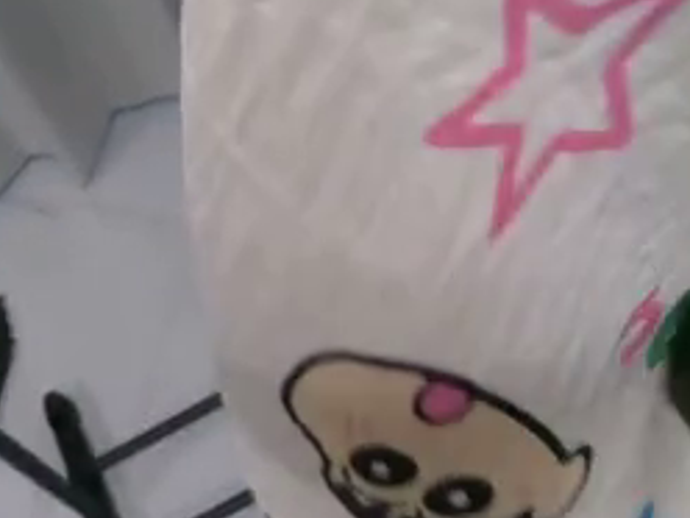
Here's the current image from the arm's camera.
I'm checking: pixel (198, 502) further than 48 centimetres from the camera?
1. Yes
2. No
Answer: 1
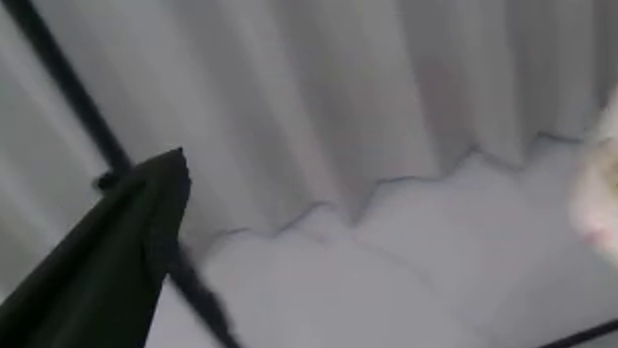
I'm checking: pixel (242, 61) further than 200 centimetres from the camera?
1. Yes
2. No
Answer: 2
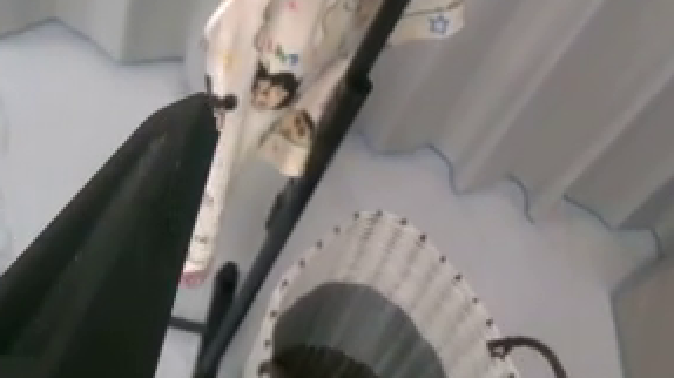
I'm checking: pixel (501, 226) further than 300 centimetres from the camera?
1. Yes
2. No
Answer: 2
